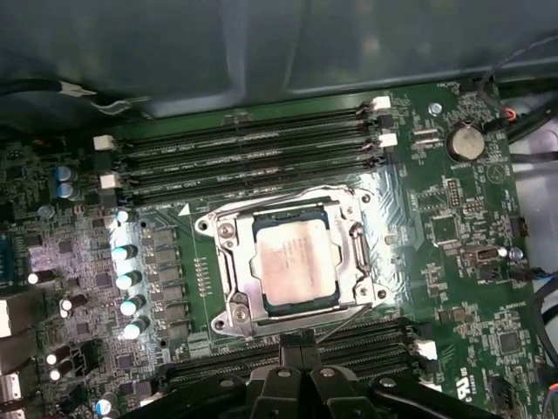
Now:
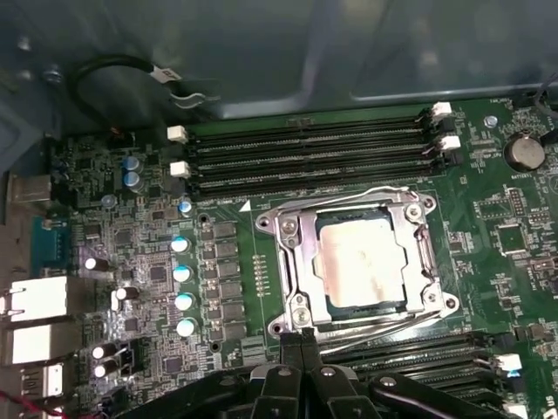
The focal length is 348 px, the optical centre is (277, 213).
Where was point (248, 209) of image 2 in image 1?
[188, 212]
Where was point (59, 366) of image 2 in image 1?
[15, 374]
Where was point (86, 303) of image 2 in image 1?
[37, 312]
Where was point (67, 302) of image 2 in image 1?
[11, 323]
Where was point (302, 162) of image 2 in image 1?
[239, 163]
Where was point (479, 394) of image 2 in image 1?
[400, 371]
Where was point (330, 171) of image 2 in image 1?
[269, 170]
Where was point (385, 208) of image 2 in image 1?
[322, 207]
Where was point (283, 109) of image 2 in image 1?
[219, 104]
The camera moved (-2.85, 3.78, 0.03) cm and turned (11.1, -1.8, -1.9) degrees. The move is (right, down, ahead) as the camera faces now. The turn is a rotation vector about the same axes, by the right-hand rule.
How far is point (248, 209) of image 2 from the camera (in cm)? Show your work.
In image 1: (188, 212)
Lens distortion: small
Corrected for the turn = (188, 212) rotated by (-11.1, 1.8, 1.9) degrees = (197, 277)
Disparity in y = 277 - 209 = 68 px
Pixels from centre = 277 - 213 = 64 px
Depth = (focal length * move down - pixels from centre * move ahead) / disparity = (348 * 3.78 - 64 * 0.03) / 68 = (1315.44 - 1.92) / 68 = 1313.52 / 68 = 19.3 cm
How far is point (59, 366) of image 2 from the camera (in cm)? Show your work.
In image 1: (15, 374)
Lens distortion: small
Corrected for the turn = (15, 374) rotated by (-11.1, 1.8, 1.9) degrees = (-4, 450)
Disparity in y = 450 - 366 = 84 px
Pixels from centre = 450 - 213 = 237 px
Depth = (focal length * move down - pixels from centre * move ahead) / disparity = (348 * 3.78 - 237 * 0.03) / 84 = (1315.44 - 7.11) / 84 = 1308.33 / 84 = 15.6 cm
